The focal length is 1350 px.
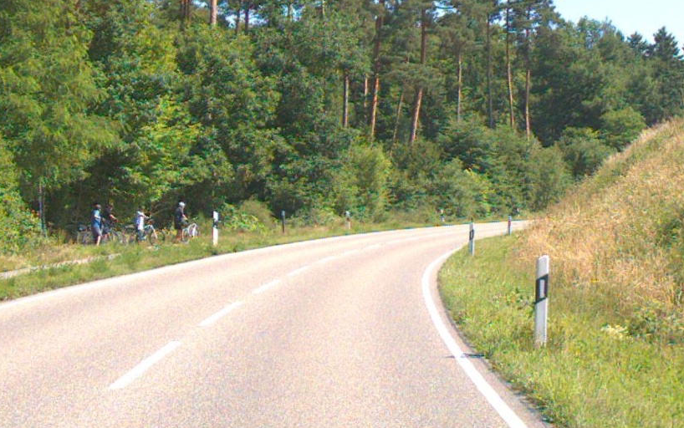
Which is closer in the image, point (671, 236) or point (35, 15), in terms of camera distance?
point (671, 236)

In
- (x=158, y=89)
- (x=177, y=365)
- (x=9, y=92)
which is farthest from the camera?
(x=158, y=89)

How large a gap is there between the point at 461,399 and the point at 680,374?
214 centimetres

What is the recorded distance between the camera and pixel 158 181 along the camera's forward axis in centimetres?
6134

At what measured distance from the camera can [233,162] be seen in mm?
69035

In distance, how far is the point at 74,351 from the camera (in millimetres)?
13306

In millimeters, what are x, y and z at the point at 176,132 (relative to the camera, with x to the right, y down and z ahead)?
(-7381, -3447, 59887)

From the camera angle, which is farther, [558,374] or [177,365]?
[177,365]

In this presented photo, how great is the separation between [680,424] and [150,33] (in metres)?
52.9

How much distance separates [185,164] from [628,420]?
59021 millimetres

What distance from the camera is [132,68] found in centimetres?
5598

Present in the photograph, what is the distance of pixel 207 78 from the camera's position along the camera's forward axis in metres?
68.1

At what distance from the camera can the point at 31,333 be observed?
49.5ft

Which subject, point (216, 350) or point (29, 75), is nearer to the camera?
point (216, 350)

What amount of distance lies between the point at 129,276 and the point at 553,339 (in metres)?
13.8

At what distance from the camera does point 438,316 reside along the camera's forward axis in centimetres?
1874

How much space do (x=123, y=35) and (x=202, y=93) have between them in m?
12.1

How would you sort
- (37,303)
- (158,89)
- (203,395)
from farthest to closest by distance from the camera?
1. (158,89)
2. (37,303)
3. (203,395)

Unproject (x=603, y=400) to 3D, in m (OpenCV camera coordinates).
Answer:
(1.86, 1.27, 9.73)

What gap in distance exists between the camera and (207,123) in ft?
234

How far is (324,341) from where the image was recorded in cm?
1496

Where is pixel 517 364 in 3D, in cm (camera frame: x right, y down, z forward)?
(161, 132, 1251)

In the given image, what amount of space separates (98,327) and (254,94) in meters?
52.7
